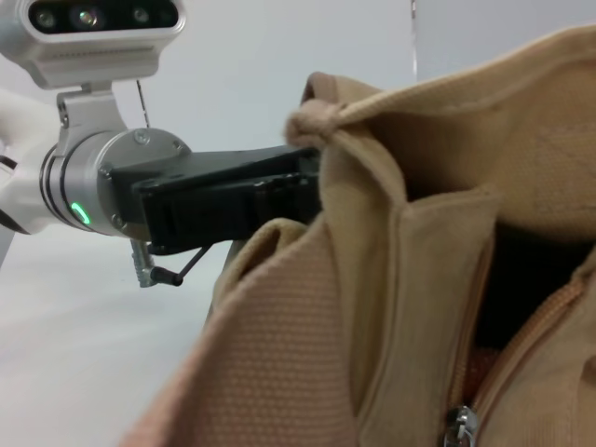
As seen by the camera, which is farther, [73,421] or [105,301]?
[105,301]

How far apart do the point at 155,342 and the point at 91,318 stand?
0.09m

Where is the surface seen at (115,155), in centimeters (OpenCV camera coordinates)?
(-9.7, -3.5, 29.1)

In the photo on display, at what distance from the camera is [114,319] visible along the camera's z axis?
21.60 inches

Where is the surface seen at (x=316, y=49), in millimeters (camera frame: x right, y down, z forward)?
(17, -247, 799)

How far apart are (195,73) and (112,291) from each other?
33.0 centimetres

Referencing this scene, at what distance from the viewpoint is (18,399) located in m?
0.47

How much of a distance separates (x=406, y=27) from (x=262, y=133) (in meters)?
0.26

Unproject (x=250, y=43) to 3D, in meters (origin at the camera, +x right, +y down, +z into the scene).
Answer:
(-0.074, -0.247, 0.771)

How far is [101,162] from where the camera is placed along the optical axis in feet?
0.94

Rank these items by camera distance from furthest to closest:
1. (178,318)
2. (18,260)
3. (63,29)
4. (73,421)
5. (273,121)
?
(273,121) → (18,260) → (178,318) → (73,421) → (63,29)

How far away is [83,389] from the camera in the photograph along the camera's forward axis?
470mm

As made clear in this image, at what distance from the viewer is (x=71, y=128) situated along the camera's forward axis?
0.31 meters

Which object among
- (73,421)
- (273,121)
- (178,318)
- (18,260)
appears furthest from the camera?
(273,121)

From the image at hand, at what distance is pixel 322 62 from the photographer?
2.653ft

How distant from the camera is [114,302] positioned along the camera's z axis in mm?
578

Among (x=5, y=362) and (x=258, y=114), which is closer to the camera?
(x=5, y=362)

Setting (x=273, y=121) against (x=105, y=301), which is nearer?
(x=105, y=301)

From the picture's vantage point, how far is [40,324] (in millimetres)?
551

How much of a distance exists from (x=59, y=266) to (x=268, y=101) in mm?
358

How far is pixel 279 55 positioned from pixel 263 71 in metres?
0.03

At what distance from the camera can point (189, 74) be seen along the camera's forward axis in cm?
76.6
